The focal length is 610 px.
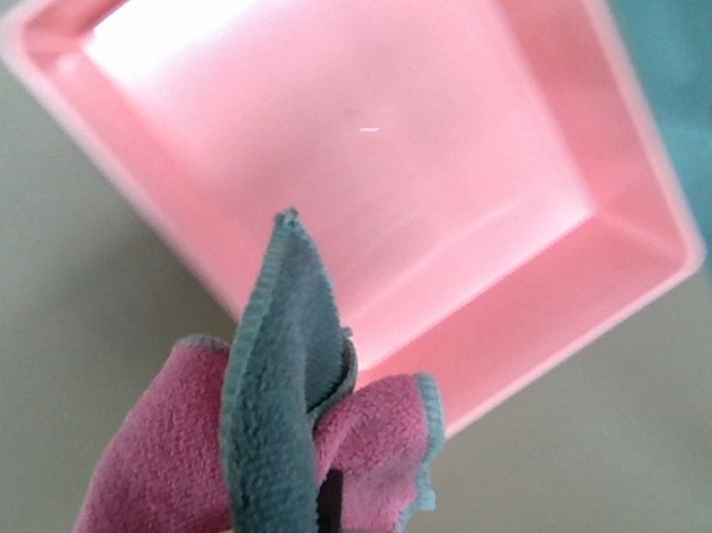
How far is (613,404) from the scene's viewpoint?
0.539 metres

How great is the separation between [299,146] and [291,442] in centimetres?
31.3

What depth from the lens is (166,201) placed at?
0.320 meters

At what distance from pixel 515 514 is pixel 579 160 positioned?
0.333m

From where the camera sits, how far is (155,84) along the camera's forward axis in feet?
1.214

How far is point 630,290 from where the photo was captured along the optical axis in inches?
15.73

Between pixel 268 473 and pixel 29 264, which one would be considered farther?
pixel 29 264

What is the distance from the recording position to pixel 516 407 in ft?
1.704

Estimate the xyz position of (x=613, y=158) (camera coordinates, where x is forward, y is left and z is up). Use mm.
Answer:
(406, -170, 71)

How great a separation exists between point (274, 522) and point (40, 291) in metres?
0.361

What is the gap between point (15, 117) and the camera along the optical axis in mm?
362

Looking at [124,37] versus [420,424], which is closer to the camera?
[420,424]

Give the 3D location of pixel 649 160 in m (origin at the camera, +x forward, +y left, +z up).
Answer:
(0.371, -0.177, 0.064)

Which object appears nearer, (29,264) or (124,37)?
(124,37)

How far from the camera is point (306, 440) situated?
0.369 ft

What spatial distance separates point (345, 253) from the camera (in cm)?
43.5

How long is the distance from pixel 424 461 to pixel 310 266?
0.068m

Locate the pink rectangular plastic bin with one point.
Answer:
[359, 149]
